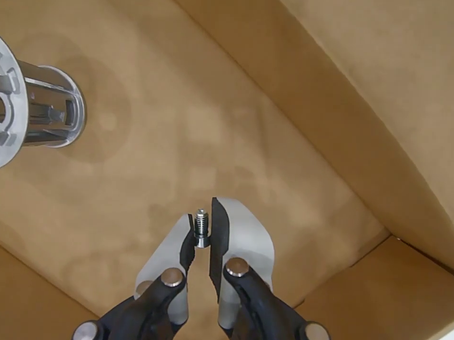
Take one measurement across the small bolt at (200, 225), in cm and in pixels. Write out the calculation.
True size: about 2.0 cm
Endpoints: (200, 208), (202, 248)
Apparent size = sqrt((202 - 200)^2 + (248 - 208)^2) = 40 px
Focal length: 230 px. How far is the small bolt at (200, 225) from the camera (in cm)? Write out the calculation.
Depth = focal length * true size / apparent size = 230 * 2.0 / 40 = 11.5 cm
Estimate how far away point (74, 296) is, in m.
0.176
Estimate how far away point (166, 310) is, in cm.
7.7
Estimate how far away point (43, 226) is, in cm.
15.8
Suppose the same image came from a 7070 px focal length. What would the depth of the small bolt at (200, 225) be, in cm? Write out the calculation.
Depth = focal length * true size / apparent size = 7070 * 2.0 / 40 = 353.5 cm
